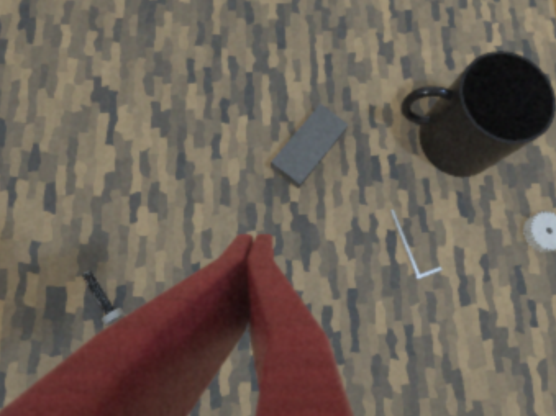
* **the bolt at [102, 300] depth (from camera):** 44.8cm
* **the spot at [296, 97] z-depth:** 51.5cm
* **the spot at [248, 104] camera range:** 51.1cm
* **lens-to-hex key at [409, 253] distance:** 48.0cm
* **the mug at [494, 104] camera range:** 49.4cm
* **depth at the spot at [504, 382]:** 46.2cm
